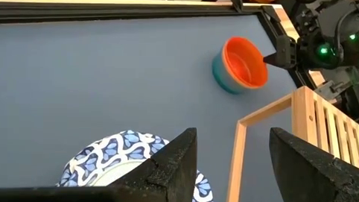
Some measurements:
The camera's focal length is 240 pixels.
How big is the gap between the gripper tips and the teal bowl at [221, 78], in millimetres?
403 mm from the fingertips.
